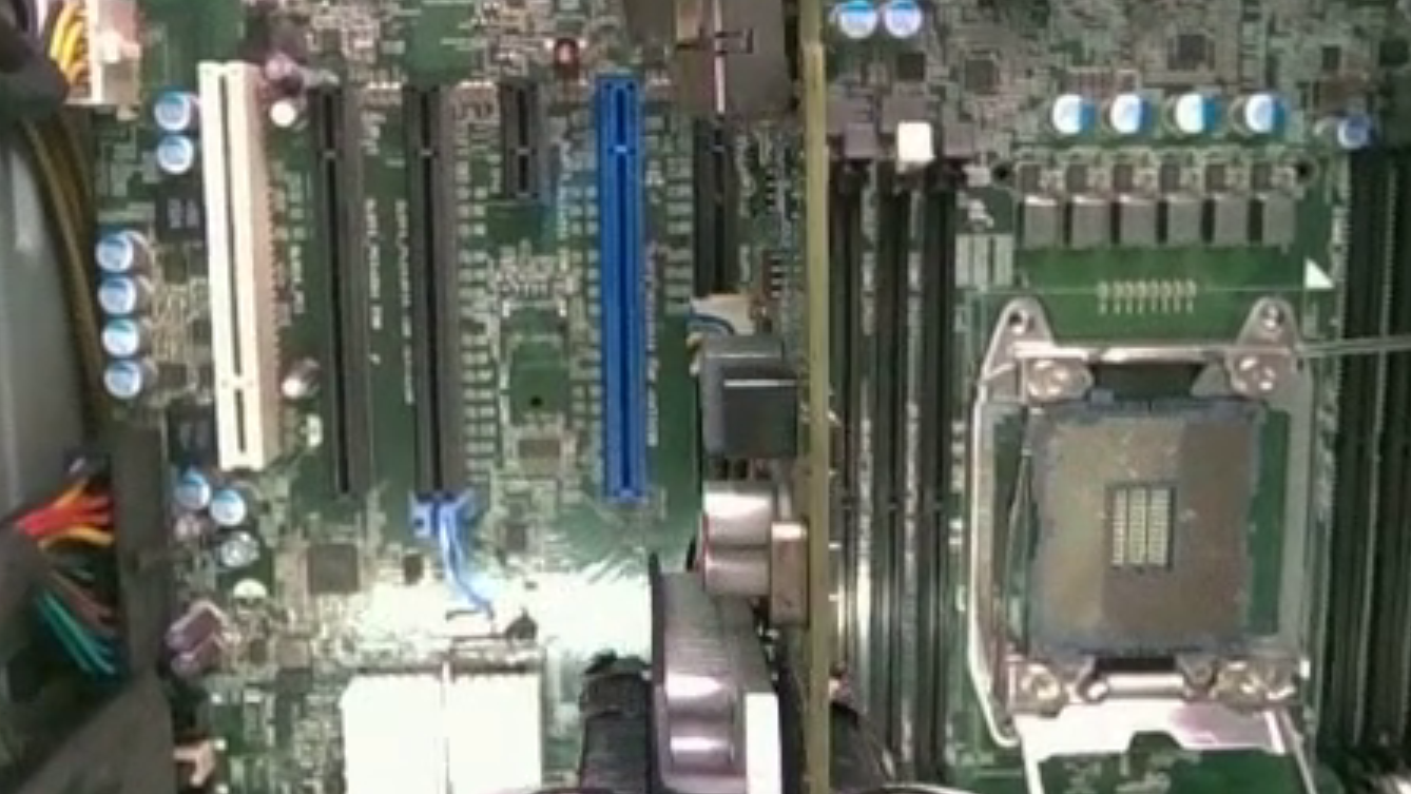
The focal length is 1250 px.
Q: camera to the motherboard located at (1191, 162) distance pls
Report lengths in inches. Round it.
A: Somewhere near 11 in.
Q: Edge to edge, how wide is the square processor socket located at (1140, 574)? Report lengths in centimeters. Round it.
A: Approximately 5 cm.
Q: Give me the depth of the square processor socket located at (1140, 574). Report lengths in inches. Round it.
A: I'd estimate 11 in.
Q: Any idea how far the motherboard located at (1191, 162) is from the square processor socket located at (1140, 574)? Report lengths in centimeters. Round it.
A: Around 9 cm, point to point.
